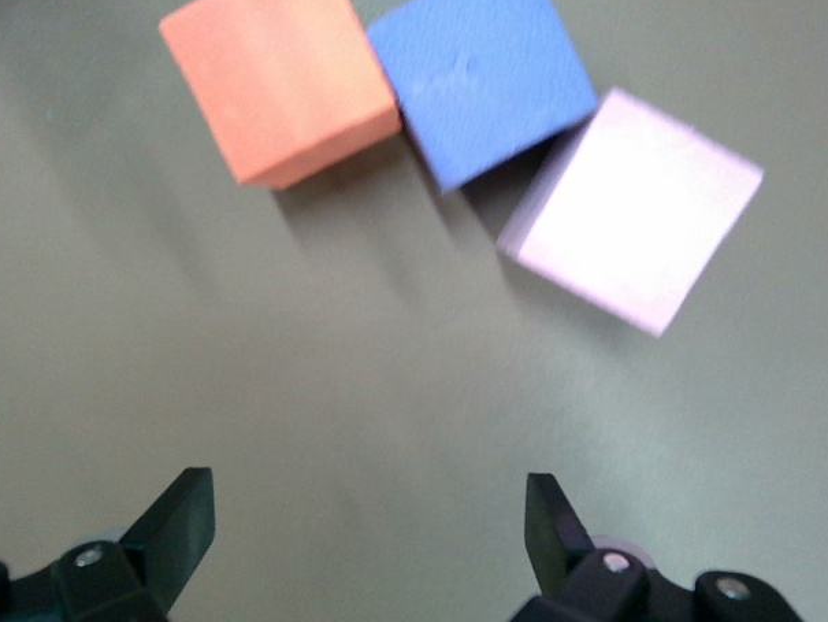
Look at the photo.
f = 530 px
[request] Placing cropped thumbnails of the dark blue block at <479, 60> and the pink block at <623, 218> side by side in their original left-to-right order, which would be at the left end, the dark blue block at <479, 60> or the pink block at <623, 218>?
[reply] the dark blue block
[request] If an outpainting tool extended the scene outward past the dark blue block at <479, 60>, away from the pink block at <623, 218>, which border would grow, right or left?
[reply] left
